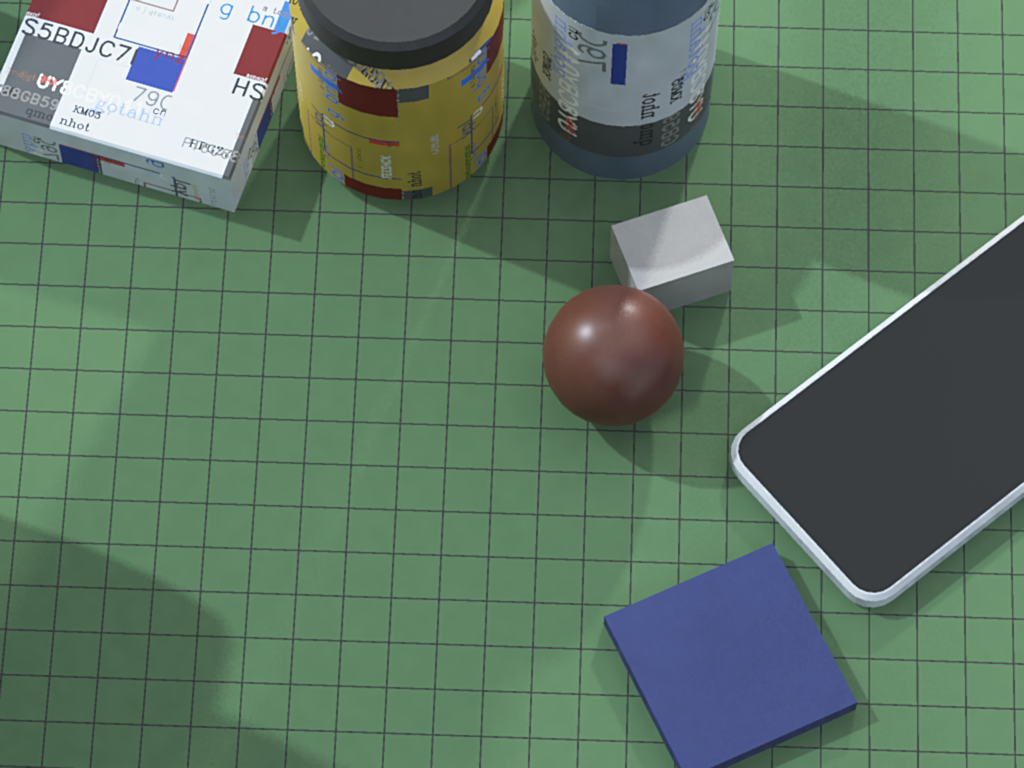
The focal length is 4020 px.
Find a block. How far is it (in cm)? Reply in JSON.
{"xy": [674, 254], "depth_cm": 122.8}
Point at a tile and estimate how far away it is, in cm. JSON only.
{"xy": [730, 662], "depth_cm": 118.8}
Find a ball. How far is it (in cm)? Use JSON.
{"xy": [613, 355], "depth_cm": 119.2}
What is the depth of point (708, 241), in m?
1.23
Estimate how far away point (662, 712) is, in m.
1.18
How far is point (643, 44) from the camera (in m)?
1.19
